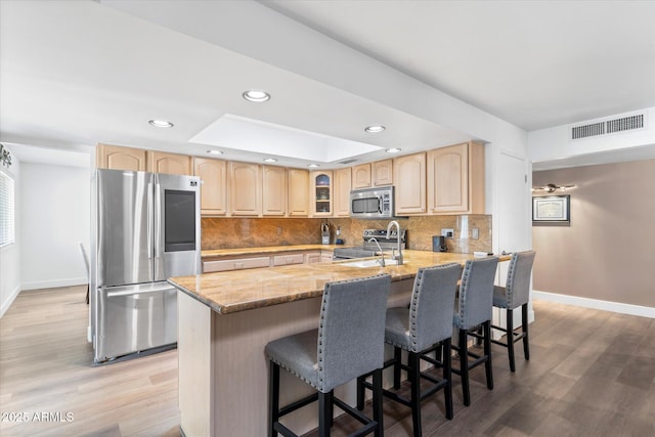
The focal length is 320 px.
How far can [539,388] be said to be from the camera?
8.20ft

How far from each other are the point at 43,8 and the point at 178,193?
2.16m

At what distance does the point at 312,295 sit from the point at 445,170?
261cm

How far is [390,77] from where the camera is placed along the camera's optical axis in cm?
233

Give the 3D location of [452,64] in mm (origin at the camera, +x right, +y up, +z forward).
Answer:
(897, 1099, 2297)

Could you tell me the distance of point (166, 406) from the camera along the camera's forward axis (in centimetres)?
227

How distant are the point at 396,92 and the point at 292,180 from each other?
277cm

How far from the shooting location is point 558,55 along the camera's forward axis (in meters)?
2.18

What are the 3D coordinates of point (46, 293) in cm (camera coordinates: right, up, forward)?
(-493, -131, 563)

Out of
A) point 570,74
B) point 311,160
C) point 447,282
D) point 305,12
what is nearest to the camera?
point 305,12

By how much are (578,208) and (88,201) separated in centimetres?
880

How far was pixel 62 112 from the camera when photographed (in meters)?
2.49

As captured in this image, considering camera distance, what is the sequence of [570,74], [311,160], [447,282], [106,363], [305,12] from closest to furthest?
[305,12], [447,282], [570,74], [106,363], [311,160]

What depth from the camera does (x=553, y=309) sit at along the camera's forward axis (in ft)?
15.5

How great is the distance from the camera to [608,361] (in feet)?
9.80

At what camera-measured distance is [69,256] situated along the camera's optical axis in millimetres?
6219

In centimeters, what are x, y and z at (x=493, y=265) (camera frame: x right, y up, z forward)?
(128, -36, 248)

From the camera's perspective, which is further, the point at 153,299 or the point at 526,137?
the point at 526,137

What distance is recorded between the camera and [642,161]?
4.40 meters

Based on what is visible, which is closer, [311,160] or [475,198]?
[475,198]

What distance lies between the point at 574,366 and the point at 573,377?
0.24 m

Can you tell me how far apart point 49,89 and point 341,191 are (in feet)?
11.7

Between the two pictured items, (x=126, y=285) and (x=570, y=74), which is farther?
(x=126, y=285)
